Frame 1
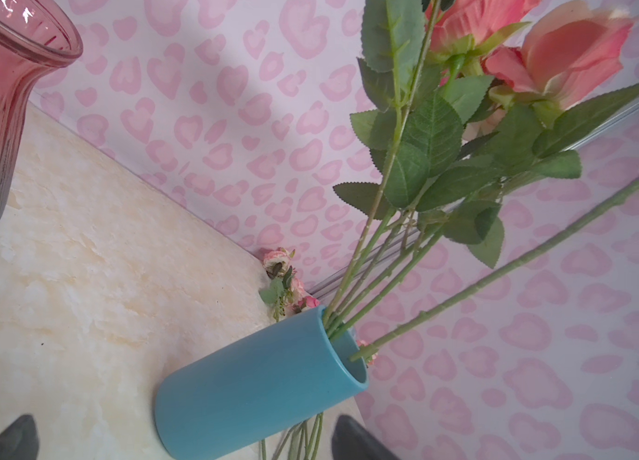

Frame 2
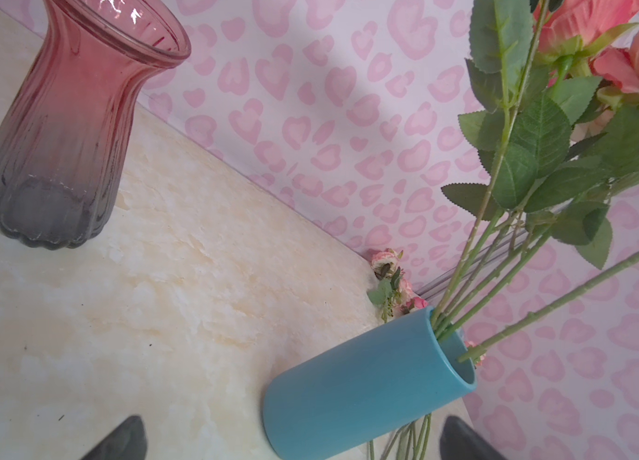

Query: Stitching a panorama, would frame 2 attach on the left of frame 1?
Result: Yes
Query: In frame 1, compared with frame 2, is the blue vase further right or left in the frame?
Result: Left
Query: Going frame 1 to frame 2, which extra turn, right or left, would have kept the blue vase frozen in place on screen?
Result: Right
